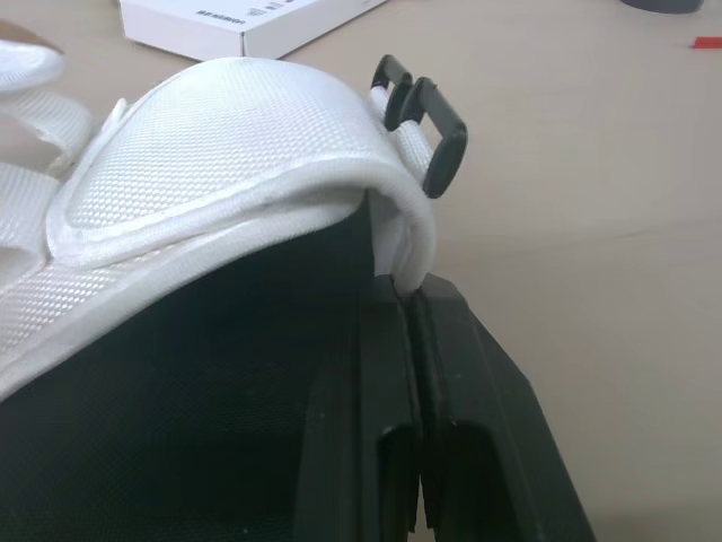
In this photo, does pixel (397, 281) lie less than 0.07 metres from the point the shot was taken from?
No.

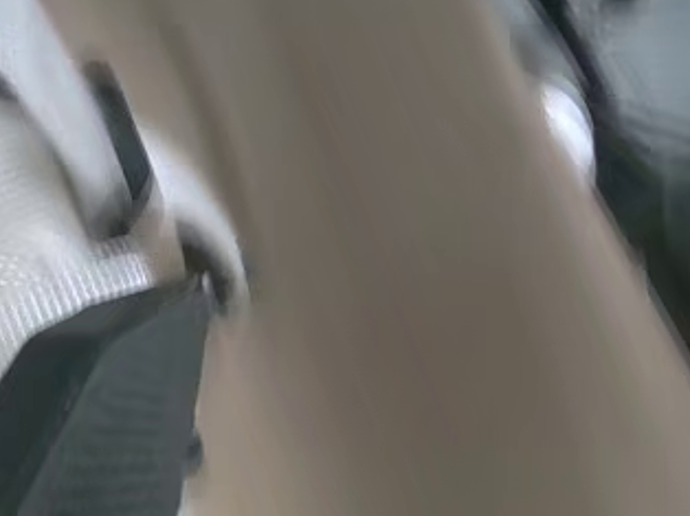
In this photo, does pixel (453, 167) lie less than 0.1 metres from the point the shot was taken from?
No.

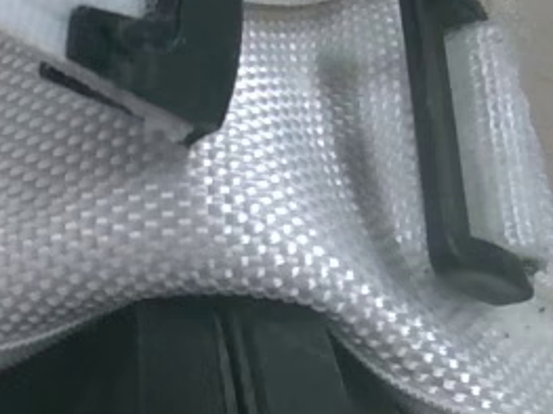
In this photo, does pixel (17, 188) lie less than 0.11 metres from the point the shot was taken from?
Yes.

